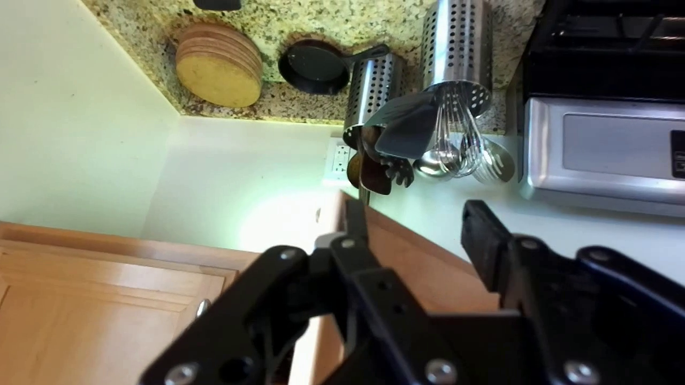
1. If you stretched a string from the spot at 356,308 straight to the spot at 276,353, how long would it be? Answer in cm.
approx. 3.1 centimeters
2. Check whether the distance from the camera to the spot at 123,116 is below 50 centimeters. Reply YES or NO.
NO
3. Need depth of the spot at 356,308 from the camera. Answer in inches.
approx. 3.8 inches
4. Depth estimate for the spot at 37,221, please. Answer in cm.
approx. 61.5 centimeters
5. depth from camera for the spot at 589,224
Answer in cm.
approx. 75.4 centimeters
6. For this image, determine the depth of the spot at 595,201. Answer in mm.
approx. 665 millimeters
